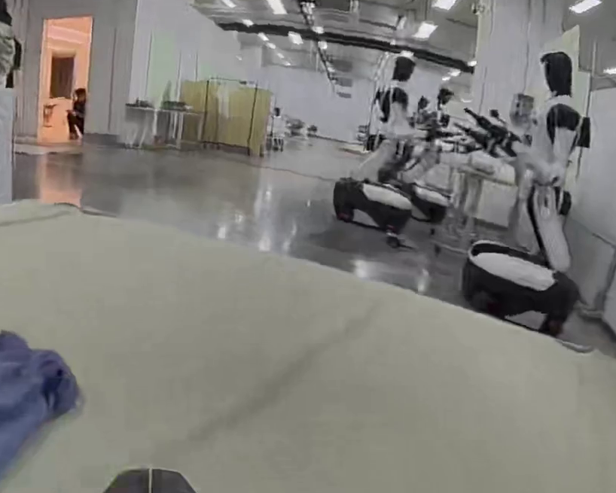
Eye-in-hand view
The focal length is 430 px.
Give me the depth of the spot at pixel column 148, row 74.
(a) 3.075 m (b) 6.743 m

b

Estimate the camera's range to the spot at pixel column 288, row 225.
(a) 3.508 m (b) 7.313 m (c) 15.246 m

a

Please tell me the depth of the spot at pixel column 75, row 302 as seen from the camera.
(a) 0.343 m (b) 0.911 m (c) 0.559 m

c

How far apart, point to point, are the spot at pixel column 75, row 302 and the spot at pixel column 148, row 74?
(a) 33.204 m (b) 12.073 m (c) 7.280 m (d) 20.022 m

c

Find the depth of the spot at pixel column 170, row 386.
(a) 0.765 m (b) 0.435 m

b

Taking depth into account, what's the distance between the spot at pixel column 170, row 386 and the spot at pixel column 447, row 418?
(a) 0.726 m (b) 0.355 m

b

